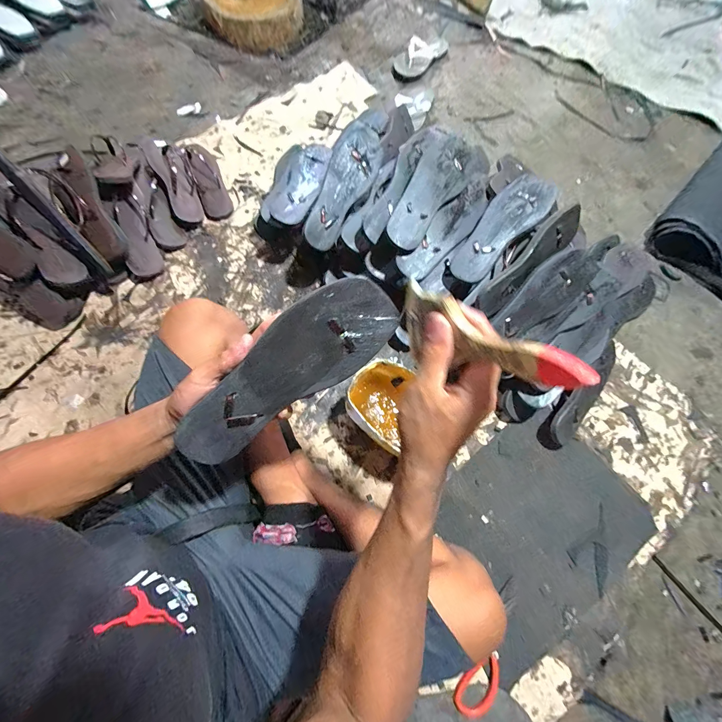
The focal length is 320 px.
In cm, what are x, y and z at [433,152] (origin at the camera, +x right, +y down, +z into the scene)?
(13.3, -38.4, 58.4)

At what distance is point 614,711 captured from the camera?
504mm

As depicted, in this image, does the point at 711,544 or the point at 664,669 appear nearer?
the point at 664,669

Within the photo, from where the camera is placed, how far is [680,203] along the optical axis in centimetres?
86.2

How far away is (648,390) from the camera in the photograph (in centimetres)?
68.6

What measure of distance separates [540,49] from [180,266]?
1.412 metres

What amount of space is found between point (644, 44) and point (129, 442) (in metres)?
1.862

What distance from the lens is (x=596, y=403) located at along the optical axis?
0.669 m

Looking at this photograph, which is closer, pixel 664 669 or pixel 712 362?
pixel 664 669

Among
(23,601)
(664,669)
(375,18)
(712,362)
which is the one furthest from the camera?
(375,18)

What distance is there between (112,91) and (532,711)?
5.594 feet

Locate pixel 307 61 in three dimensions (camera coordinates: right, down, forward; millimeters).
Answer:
(-172, -956, 1011)

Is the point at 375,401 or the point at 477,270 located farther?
the point at 375,401

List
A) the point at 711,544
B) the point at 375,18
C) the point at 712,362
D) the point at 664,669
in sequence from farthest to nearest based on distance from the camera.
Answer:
the point at 375,18 → the point at 712,362 → the point at 711,544 → the point at 664,669

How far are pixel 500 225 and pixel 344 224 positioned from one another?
291mm

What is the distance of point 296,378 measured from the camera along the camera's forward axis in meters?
0.318

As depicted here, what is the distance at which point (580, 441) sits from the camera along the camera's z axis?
0.626 meters

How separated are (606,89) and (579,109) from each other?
0.151 metres

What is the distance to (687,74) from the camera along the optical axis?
3.507 feet

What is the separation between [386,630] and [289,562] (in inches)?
8.49

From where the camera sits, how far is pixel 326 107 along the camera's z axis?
923mm

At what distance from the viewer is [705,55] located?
1091 millimetres

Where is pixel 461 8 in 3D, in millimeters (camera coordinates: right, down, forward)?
(359, -1261, 1133)
